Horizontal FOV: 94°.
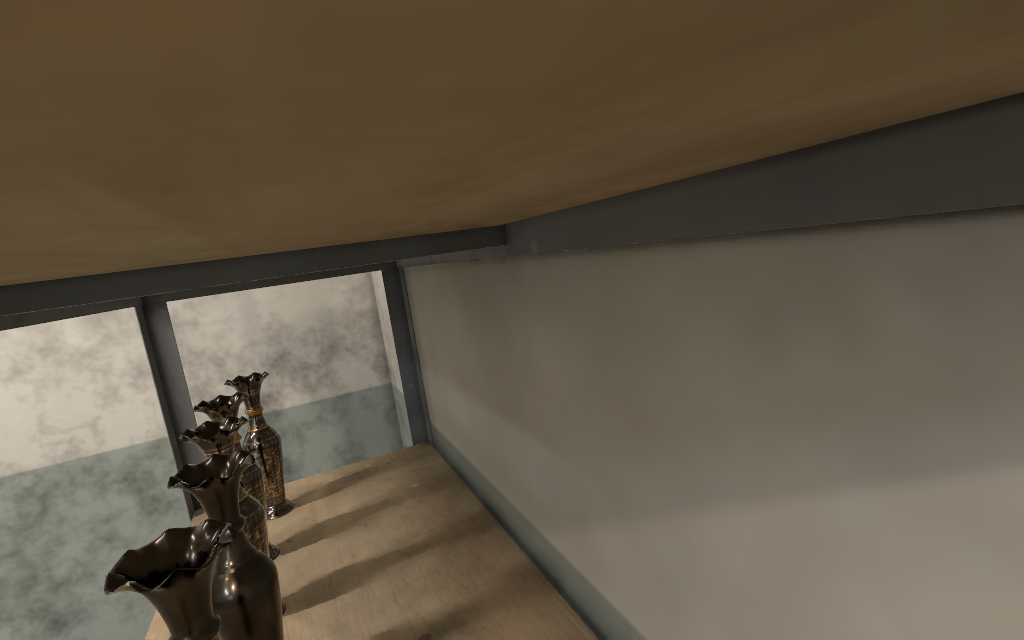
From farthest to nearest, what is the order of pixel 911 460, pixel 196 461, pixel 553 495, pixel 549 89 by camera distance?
pixel 196 461 > pixel 553 495 > pixel 911 460 > pixel 549 89

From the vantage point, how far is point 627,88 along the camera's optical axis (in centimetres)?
8.2

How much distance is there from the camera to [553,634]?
48.7 centimetres

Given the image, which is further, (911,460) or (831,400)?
(831,400)

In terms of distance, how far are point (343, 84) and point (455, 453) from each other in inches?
34.23

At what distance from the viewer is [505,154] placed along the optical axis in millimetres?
125

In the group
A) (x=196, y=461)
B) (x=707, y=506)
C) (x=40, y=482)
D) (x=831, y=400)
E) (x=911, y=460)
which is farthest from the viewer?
(x=40, y=482)

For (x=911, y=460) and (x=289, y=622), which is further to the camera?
(x=289, y=622)

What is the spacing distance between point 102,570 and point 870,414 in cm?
159.1

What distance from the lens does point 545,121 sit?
0.317 ft

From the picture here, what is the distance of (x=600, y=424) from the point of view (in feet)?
1.34

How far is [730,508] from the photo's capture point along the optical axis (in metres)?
0.29

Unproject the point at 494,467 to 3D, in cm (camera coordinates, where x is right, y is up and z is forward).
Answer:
(-2.5, -21.2, 69.1)

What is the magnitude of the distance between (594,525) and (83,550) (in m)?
1.34

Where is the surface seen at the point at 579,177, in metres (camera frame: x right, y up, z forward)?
(0.027, 0.058, 0.195)

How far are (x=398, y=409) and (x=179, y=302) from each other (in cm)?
61.4

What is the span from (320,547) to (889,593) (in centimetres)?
69.6

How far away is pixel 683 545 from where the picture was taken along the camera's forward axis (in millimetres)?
339

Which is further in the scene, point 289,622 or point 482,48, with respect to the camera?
point 289,622

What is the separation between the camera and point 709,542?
314 millimetres

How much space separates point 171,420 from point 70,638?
0.79 metres

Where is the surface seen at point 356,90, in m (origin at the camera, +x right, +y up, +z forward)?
(-0.021, 0.031, 0.065)

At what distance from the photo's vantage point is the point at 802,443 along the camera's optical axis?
0.24 metres
